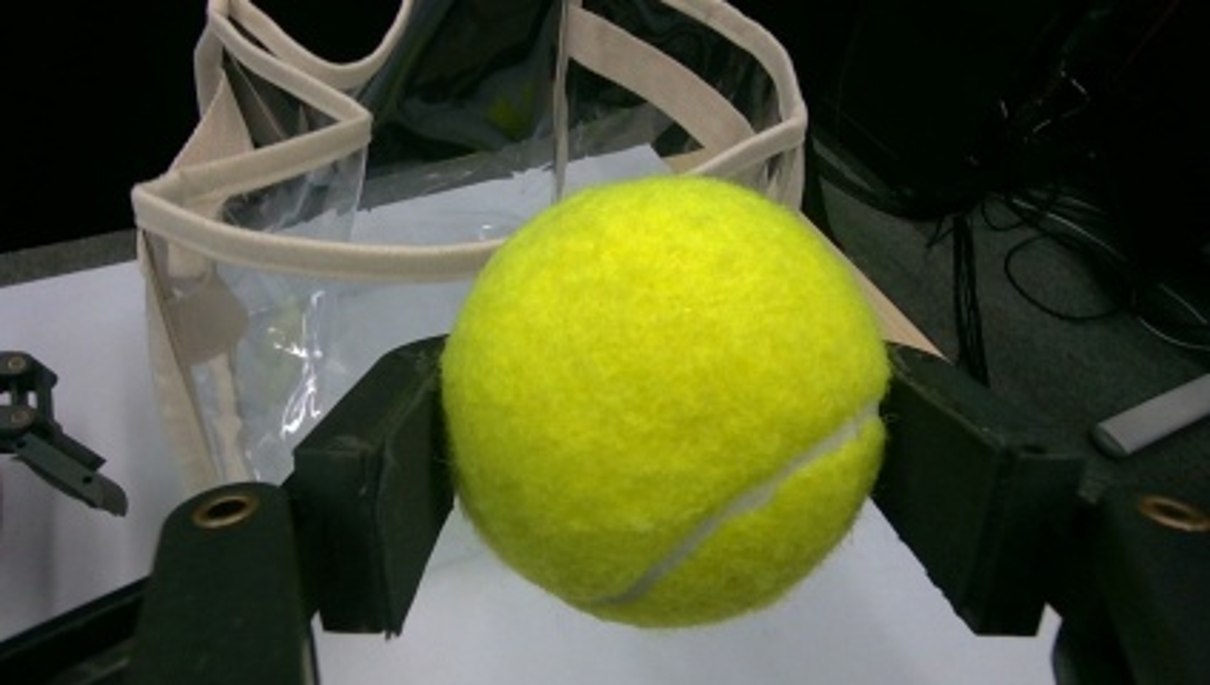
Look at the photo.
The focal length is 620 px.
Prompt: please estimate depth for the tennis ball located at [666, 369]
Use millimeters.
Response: 71 millimeters.

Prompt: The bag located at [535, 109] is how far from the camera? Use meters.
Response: 0.381 meters.

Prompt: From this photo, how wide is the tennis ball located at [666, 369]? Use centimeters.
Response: 5.8 centimeters.

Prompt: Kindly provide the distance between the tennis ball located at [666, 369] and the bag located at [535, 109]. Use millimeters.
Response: 346 millimeters.

